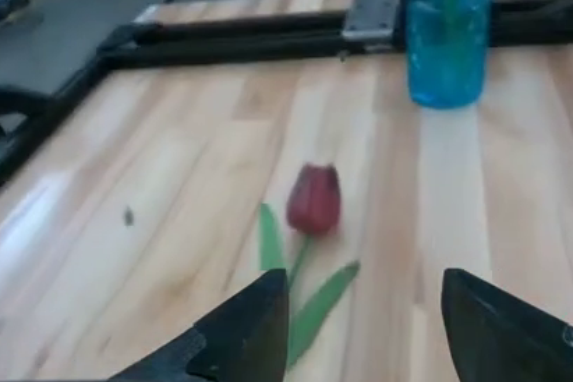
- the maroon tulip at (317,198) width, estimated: 3.2cm
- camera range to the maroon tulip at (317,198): 27.7cm
